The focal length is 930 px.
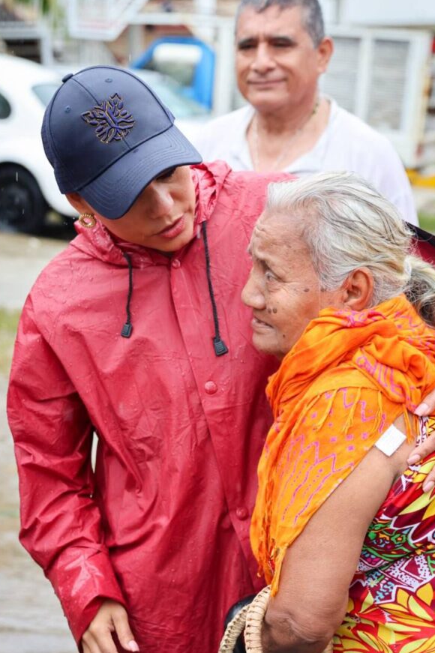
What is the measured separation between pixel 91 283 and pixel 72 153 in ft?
0.99

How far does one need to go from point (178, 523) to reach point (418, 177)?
14955 millimetres

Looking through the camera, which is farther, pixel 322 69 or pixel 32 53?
pixel 32 53

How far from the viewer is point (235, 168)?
3546mm

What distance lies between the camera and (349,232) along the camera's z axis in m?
1.87

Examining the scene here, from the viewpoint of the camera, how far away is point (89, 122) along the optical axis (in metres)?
1.98

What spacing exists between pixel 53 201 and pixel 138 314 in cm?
885

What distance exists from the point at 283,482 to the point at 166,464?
410 millimetres

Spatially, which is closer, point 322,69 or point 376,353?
point 376,353

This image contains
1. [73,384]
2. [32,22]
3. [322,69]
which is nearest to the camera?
[73,384]

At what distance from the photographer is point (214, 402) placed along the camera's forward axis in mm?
2087

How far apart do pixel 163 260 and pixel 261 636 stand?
0.86 m

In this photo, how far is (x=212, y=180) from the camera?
2.25m

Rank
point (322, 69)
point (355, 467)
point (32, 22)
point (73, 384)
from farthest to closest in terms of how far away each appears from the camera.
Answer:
point (32, 22) → point (322, 69) → point (73, 384) → point (355, 467)

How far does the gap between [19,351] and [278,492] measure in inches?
28.0

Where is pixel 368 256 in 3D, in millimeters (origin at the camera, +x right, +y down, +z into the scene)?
(305, -142, 1876)

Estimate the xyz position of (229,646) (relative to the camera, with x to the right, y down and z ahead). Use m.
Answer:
(0.03, 0.67, 1.94)

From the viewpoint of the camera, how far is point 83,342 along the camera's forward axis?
2.11 meters

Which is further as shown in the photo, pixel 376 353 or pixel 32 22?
pixel 32 22

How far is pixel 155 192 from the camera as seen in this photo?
6.70 feet

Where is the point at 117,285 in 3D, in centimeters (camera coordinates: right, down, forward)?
(-23, -9, 214)

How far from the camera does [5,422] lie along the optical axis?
612 cm

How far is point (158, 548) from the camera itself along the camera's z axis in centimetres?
213
